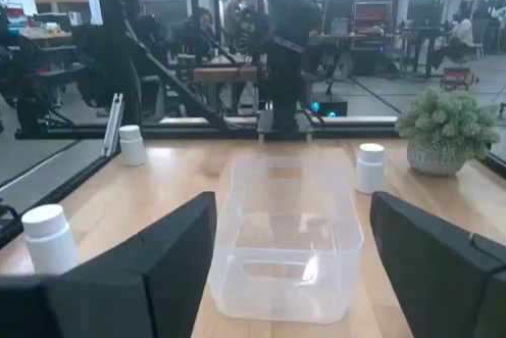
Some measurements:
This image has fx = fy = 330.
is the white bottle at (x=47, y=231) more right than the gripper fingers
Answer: no
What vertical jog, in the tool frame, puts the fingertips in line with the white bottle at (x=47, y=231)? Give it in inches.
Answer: You'd move 5.2 in down.
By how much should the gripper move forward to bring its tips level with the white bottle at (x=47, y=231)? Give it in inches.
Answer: The white bottle at (x=47, y=231) is 7.2 in ahead.
